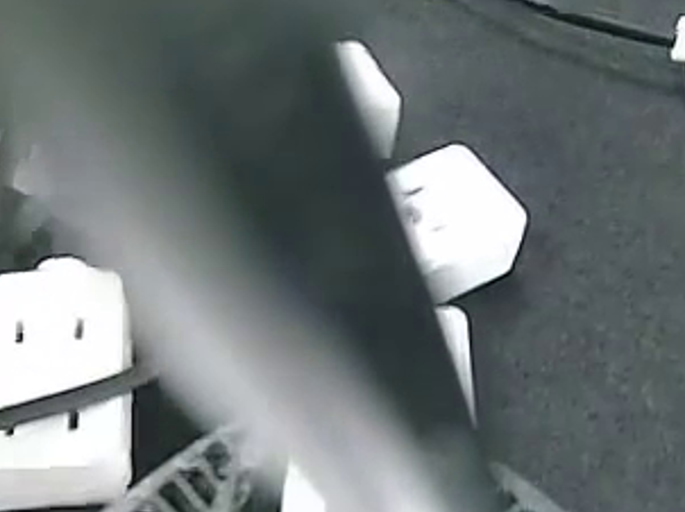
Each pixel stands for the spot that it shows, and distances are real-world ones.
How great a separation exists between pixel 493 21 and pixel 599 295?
3.55 inches

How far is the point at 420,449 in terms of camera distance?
0.324ft

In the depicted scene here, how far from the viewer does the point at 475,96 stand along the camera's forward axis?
0.885ft

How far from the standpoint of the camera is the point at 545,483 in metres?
0.212

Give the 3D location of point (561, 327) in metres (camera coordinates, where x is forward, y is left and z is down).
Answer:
(0.232, -0.050, 0.016)

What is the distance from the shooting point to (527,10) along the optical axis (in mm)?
288

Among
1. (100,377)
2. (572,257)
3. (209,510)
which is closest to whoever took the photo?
(209,510)

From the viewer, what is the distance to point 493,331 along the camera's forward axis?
23.1 cm

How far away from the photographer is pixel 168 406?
0.716ft

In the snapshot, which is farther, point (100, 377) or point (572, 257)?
point (572, 257)

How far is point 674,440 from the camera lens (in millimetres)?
218

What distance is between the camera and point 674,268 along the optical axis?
24.1 cm

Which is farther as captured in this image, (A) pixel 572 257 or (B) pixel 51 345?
(A) pixel 572 257

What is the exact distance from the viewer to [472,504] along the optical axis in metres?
0.100

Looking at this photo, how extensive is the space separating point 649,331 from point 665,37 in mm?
93

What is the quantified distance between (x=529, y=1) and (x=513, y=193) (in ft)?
0.218

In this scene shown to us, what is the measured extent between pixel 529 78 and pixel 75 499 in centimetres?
15.6

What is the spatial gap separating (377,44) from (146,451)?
0.420 feet

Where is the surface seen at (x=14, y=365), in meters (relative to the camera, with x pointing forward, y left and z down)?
(0.205, 0.064, 0.021)

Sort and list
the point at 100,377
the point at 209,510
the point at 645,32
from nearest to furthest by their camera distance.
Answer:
the point at 209,510
the point at 100,377
the point at 645,32

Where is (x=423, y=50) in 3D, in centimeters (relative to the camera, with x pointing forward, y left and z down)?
(27.8, -2.2, -5.6)

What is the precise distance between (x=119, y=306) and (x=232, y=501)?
119mm

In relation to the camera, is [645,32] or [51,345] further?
[645,32]
